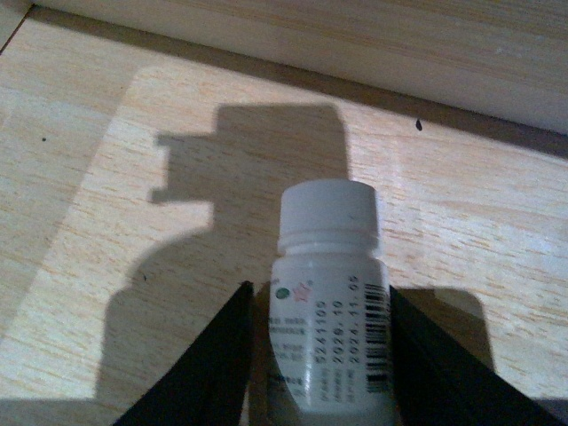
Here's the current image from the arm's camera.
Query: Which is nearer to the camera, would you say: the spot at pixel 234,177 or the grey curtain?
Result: Not in frame.
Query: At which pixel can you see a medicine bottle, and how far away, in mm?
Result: 328,257, 83 mm
